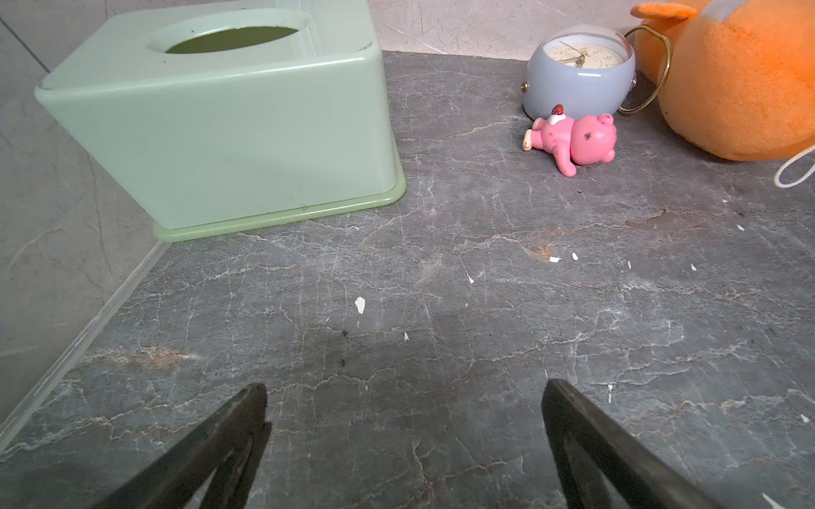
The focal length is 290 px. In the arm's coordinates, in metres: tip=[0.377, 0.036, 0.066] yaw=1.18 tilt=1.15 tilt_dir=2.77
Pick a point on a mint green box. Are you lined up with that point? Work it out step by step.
Mint green box: at (230, 123)
Spot straight below the gripper: (410, 431)
Gap right in the picture ≈ -0.101 m
Gap up in the picture ≈ 0.133 m
Picture right, in the arm's axes = (cos(yaw), sin(yaw)) = (cos(1.18), sin(1.18)) = (0.381, 0.925)
Picture up, in the arm's axes = (-sin(yaw), cos(yaw)) = (-0.925, 0.381)
Move = gap right × picture right + gap up × picture up = -0.101 × (0.381, 0.925) + 0.133 × (-0.925, 0.381) = (-0.162, -0.043) m
Target = tip + move = (0.377, 0.036) + (-0.162, -0.043) = (0.215, -0.007) m
Distance to move = √((-0.162)² + (-0.043)²) = 0.168 m
Lined up (within 0.02 m)? 0.168 ≥ 0.02, so no
